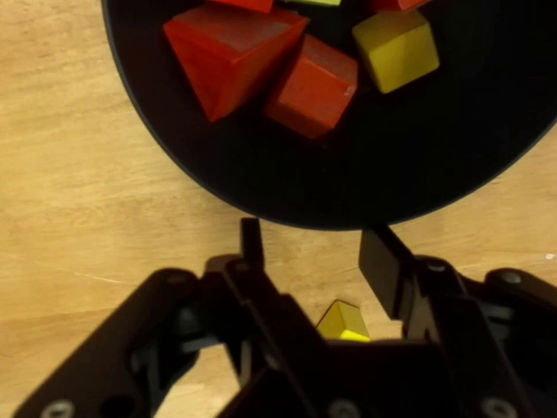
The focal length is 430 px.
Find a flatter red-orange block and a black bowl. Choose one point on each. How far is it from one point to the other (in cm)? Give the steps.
Flatter red-orange block: pixel (313, 94), depth ~ 17.9 cm
Black bowl: pixel (426, 138), depth ~ 19.6 cm
Offset in the image plane ~ 5.7 cm
Depth offset = 19.6 - 17.9 = 1.7 cm
Total distance = sqrt(offset in the image plane**2 + depth offset**2) = sqrt(5.7**2 + 1.7**2) = 5.9 cm
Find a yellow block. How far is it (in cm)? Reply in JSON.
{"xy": [393, 35], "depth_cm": 18.5}
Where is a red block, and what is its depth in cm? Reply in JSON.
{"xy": [232, 42], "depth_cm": 16.1}
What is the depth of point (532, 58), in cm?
16.6
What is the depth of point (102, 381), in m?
0.082
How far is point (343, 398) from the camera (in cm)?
7.0
